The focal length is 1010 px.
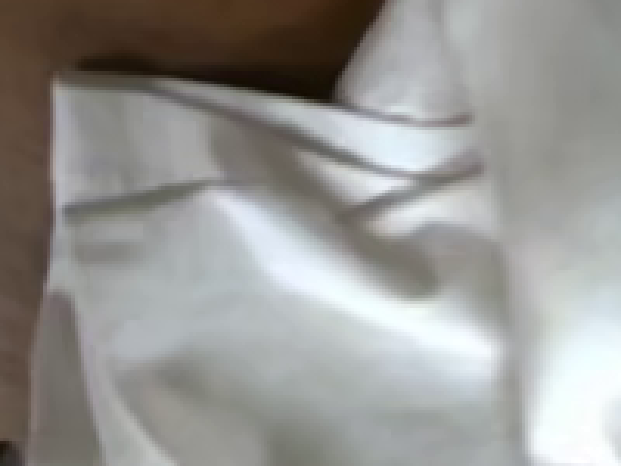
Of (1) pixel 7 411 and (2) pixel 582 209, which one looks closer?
(2) pixel 582 209

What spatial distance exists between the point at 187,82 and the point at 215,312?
1.71 inches

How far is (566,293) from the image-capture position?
16.3 centimetres

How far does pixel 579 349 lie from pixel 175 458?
0.078 metres

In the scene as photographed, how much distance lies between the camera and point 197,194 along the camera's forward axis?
0.189m

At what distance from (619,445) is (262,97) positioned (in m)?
0.088

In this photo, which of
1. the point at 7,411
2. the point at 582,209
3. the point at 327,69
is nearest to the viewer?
the point at 582,209

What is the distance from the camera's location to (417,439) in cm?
18.8

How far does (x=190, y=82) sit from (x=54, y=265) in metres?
0.047

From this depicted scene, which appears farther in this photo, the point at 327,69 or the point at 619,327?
the point at 327,69

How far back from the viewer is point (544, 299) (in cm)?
16.5

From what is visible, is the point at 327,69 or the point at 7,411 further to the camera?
the point at 7,411

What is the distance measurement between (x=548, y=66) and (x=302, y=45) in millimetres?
50

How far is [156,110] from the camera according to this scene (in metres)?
0.193

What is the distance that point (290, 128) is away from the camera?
7.38 inches

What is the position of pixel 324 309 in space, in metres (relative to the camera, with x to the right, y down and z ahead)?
(0.003, 0.014, 0.187)

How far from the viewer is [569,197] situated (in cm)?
16.1

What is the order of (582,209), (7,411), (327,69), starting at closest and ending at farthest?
(582,209) < (327,69) < (7,411)

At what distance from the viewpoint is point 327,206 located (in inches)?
7.34

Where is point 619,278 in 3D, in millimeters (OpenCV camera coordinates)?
(50, 7, 161)

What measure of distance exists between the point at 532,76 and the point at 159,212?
0.075 metres

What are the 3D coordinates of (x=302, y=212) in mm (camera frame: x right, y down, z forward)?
(-1, -4, 186)

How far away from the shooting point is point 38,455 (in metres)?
0.210
